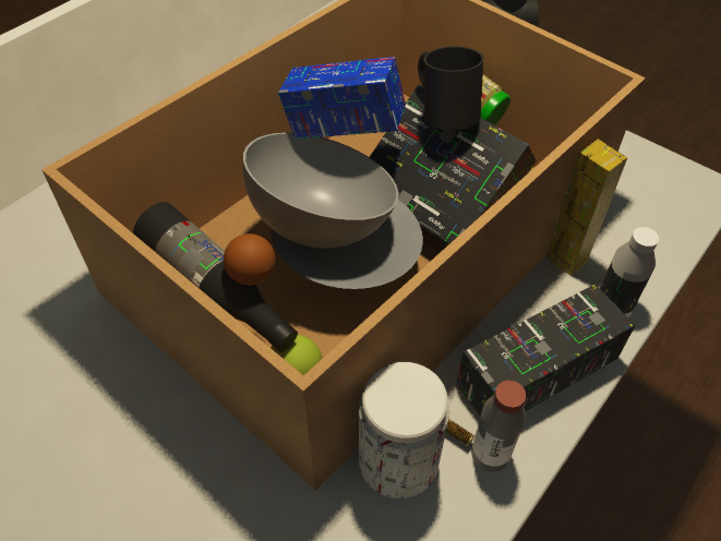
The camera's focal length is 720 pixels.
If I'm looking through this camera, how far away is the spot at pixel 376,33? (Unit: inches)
42.9 inches

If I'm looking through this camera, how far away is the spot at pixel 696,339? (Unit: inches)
77.2 inches

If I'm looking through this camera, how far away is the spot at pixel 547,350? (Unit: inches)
32.1 inches

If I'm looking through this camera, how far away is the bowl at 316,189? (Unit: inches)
38.2 inches

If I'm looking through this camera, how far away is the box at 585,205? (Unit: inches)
34.8 inches

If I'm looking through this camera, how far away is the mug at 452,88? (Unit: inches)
34.8 inches

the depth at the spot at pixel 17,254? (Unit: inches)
39.3 inches

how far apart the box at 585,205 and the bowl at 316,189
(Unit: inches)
13.7 inches

